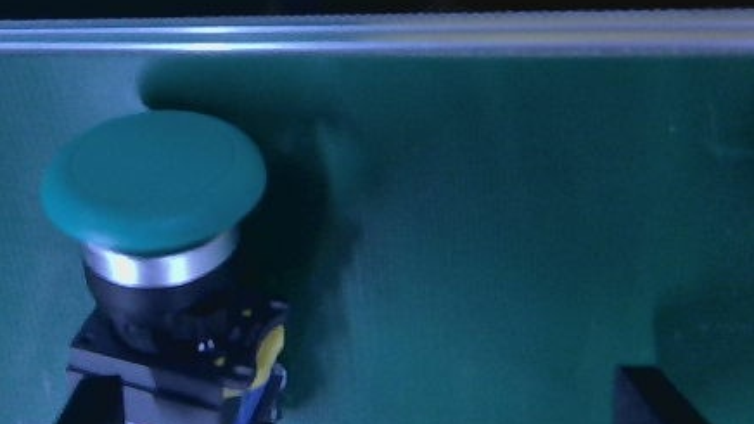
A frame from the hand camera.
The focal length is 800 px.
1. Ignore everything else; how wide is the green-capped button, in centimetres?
4.0 cm
